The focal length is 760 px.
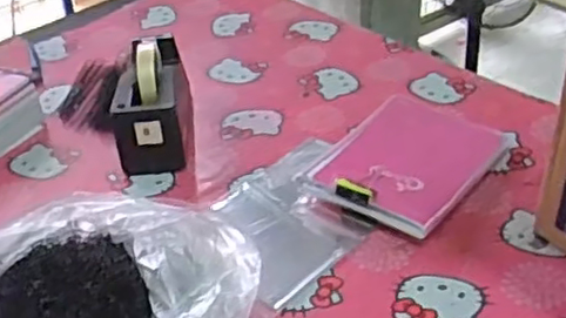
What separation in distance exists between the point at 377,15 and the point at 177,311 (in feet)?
5.871

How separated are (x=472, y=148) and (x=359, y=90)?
21.1 centimetres

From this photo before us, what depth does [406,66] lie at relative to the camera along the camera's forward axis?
1.120 m

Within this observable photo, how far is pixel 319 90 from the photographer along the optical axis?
107.3 cm

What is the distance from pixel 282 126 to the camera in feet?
3.313

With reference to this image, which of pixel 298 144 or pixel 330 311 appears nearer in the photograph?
pixel 330 311

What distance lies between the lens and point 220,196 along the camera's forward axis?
89.3cm

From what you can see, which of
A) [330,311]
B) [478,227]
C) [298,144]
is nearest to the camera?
[330,311]

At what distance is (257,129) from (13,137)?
321 millimetres

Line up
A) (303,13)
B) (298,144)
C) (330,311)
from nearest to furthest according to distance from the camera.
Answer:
1. (330,311)
2. (298,144)
3. (303,13)

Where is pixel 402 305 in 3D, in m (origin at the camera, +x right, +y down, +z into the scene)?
(0.115, 0.142, 0.722)

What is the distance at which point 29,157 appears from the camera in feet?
3.154

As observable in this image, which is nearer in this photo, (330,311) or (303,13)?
(330,311)

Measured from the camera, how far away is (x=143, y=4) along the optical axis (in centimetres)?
132.9

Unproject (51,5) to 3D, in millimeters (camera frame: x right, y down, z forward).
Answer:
(-584, -384, 1926)

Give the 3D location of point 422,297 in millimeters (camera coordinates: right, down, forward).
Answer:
(136, 135, 731)

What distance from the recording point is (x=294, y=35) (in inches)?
48.04

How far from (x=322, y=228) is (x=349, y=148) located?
0.372 ft

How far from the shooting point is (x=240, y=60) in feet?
3.772

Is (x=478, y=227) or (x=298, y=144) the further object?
(x=298, y=144)

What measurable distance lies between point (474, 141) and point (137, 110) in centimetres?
40.6

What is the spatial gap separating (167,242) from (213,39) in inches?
24.41

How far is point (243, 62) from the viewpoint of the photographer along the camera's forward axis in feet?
3.768
